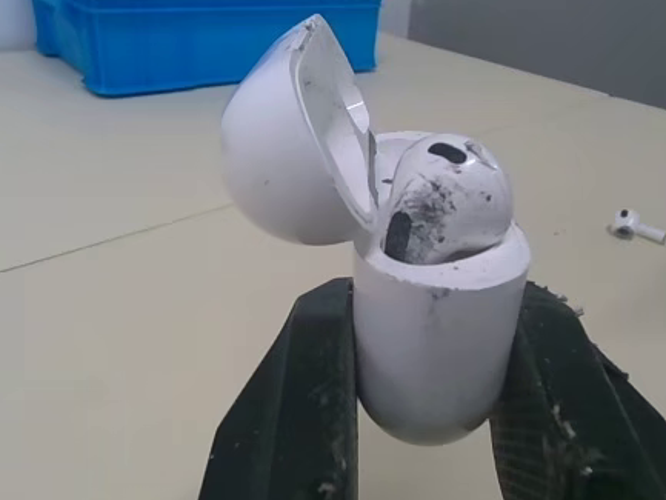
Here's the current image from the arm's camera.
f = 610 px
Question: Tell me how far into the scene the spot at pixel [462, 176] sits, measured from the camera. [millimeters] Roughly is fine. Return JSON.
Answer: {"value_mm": 64}

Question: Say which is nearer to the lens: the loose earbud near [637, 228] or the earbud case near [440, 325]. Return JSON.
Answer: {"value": "earbud case"}

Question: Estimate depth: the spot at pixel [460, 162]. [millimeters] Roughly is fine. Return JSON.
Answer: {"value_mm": 65}

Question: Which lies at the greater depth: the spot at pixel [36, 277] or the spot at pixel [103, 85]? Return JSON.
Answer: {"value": "spot at pixel [103, 85]"}

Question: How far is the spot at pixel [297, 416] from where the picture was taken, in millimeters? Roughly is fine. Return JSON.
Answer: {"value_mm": 61}

